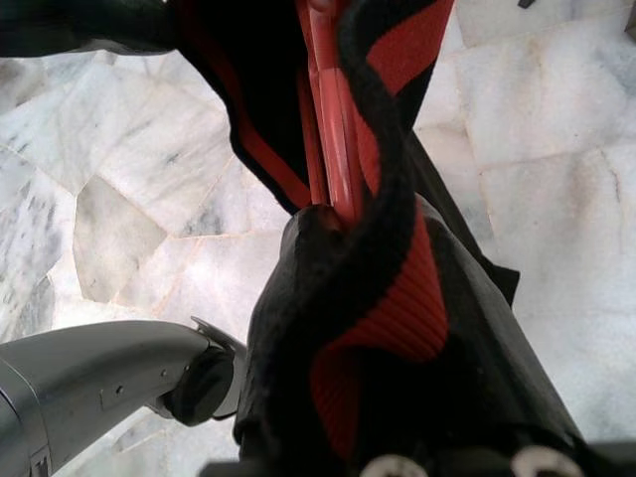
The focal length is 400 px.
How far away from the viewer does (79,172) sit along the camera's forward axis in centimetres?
115.9

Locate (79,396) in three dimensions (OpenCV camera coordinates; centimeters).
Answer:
(-16.5, 10.9, 27.4)

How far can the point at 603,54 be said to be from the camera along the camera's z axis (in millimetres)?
766

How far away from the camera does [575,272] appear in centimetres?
67.6

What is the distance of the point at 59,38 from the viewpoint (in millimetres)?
122

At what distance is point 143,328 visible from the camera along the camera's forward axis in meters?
0.364

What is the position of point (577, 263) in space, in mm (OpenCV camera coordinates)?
(436, 46, 678)

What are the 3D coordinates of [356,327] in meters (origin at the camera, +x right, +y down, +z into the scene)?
(0.006, 0.016, 0.072)

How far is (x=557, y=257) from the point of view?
69.0 centimetres

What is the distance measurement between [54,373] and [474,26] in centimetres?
96.3

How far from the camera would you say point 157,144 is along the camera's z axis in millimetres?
1076

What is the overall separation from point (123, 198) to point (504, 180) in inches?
36.29

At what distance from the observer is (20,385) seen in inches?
9.73

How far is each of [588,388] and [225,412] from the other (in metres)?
0.557

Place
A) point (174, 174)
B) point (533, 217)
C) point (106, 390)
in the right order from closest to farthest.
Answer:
point (106, 390) → point (533, 217) → point (174, 174)

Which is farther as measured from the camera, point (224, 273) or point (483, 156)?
point (224, 273)

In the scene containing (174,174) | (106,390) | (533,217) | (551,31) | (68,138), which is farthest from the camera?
(68,138)

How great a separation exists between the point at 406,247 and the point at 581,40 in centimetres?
95.5

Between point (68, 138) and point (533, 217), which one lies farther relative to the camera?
point (68, 138)

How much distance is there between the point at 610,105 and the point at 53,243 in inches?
53.41

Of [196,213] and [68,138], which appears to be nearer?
[196,213]

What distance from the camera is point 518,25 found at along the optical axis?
33.02 inches

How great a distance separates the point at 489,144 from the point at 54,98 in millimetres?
1352
